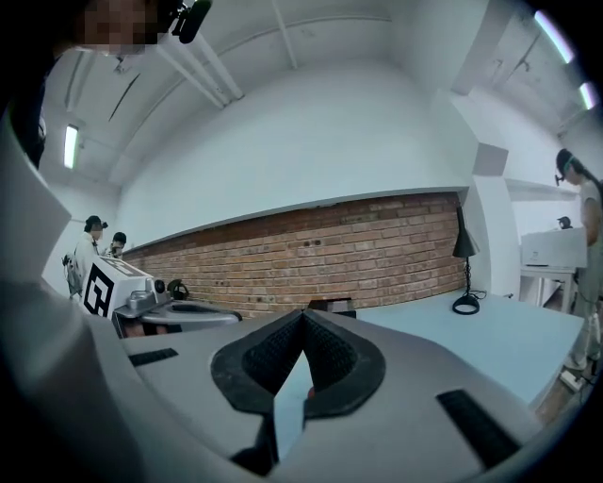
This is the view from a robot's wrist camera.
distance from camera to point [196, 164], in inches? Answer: 42.2 in
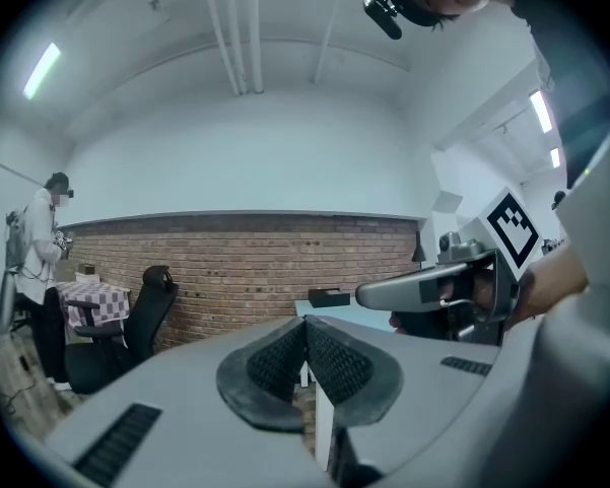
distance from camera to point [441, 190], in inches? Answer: 41.9 in
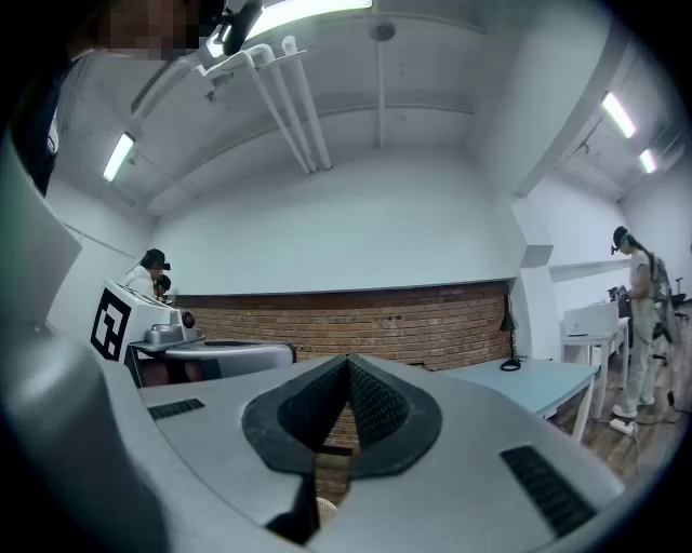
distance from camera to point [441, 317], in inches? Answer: 46.3 in
